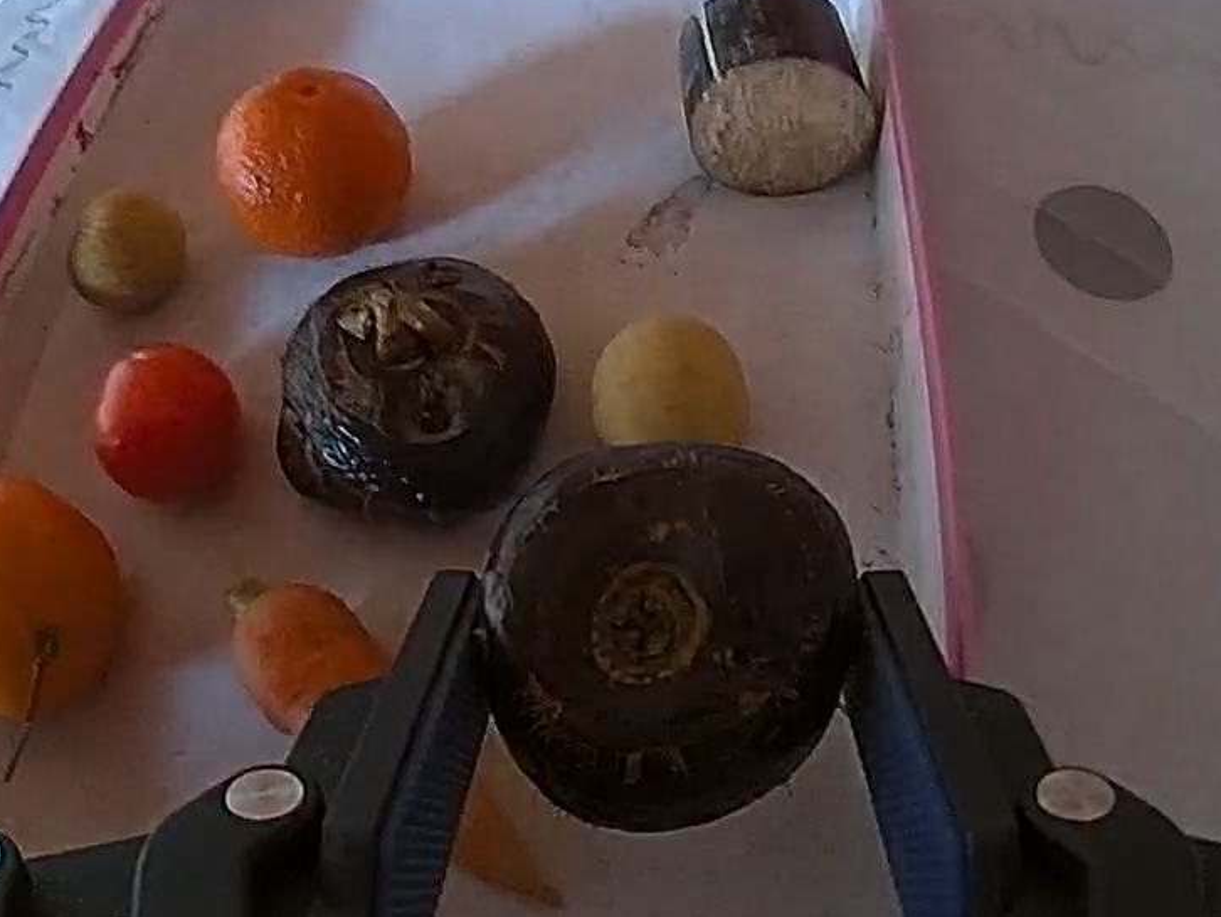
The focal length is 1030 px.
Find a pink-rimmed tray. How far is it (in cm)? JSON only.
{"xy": [909, 192], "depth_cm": 16.4}
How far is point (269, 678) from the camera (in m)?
0.135
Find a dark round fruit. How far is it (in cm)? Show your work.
Position in the image: (421, 389)
Edges: (281, 376), (553, 399)
Size in pixels = sqrt((553 - 281)**2 + (399 - 376)**2) = 273 px
Physical size ~ 4.5 cm
Distance = focal length * physical size / size in pixels = 1030 * 4.5 / 273 = 17.0 cm
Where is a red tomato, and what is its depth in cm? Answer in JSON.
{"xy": [163, 423], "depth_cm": 16.0}
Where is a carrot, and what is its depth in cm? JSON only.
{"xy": [303, 650], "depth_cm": 13.7}
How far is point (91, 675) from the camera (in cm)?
14.3
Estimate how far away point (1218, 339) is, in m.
0.178
